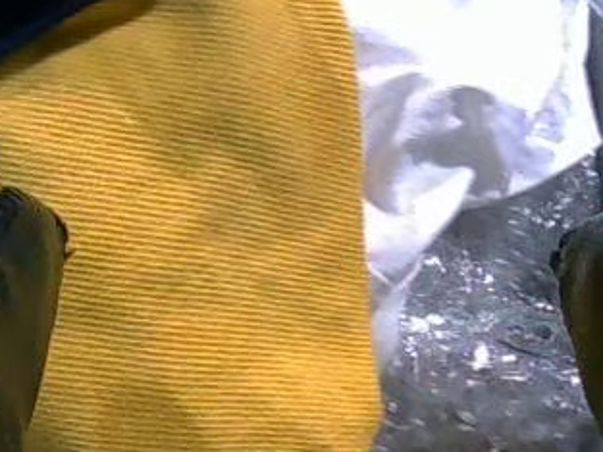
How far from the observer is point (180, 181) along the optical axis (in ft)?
0.41

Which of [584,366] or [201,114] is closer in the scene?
[584,366]

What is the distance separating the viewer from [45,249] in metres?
0.10

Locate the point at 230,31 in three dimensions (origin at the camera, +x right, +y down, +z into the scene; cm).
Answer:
(-1.2, -3.3, 12.9)

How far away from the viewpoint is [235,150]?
131 millimetres

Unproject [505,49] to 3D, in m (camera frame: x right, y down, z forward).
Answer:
(0.044, -0.039, 0.170)

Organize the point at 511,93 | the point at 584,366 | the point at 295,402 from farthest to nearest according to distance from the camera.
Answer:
the point at 511,93, the point at 295,402, the point at 584,366

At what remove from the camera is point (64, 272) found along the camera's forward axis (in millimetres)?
112

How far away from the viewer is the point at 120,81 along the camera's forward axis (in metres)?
0.12

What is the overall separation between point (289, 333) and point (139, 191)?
35mm

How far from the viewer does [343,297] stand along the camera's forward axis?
14.4cm

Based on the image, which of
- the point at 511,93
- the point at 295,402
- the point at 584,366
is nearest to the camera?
the point at 584,366

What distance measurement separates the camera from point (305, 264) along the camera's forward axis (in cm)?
13.9

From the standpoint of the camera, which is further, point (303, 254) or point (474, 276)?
point (474, 276)

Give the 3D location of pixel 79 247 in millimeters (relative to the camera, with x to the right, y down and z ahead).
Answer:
(-35, 3, 118)

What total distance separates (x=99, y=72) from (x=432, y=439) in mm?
123

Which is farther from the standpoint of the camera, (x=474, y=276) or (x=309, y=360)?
(x=474, y=276)

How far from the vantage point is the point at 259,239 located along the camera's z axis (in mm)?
134

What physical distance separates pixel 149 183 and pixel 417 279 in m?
0.09

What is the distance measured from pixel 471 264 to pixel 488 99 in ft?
0.15

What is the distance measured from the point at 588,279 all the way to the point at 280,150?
0.06 meters

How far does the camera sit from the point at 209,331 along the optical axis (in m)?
0.12

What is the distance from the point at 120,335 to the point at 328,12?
0.07m
